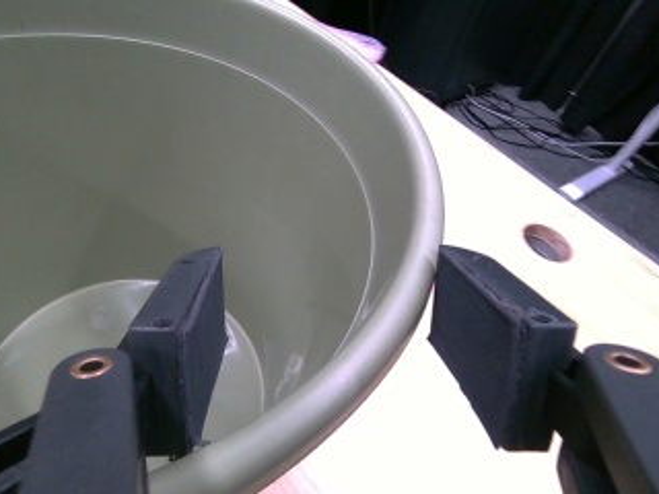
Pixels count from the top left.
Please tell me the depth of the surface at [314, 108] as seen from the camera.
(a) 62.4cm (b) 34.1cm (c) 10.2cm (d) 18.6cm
d
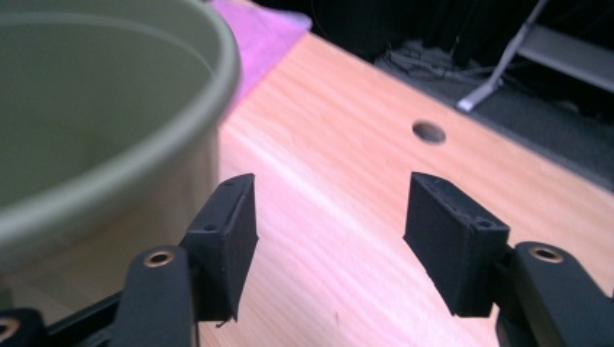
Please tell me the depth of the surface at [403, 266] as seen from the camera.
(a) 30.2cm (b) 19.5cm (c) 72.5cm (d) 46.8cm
a
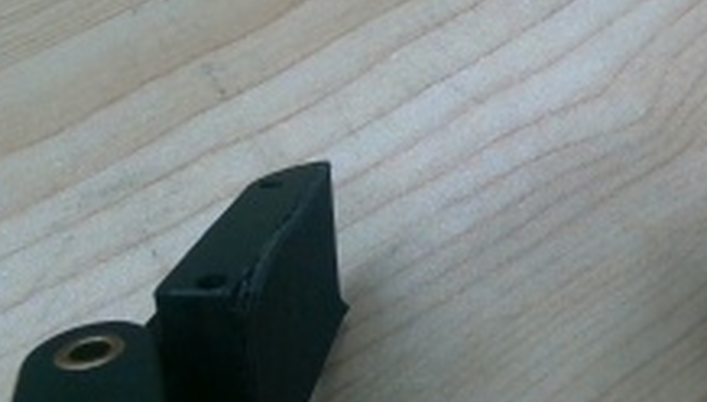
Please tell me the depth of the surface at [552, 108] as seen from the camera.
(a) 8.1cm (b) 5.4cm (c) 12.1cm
c
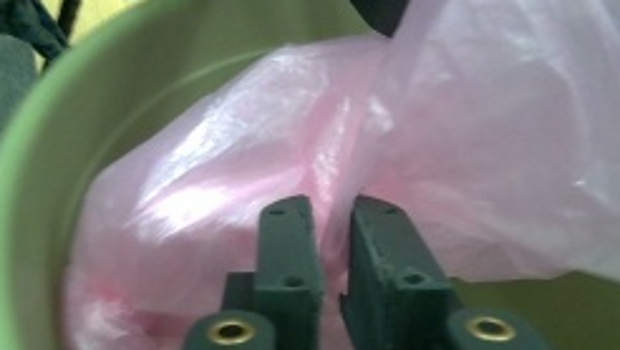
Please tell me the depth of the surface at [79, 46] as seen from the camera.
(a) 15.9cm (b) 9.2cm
a
